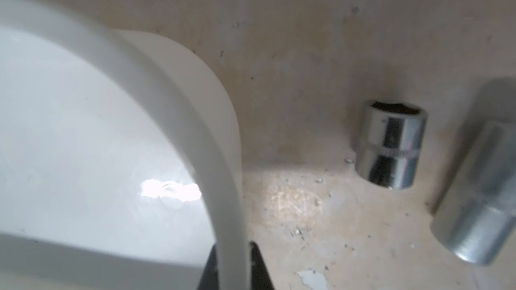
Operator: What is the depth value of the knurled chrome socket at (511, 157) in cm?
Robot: 8.4 cm
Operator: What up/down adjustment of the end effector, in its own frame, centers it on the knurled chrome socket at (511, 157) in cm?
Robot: 3.7 cm up
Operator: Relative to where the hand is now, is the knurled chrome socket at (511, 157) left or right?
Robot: Right
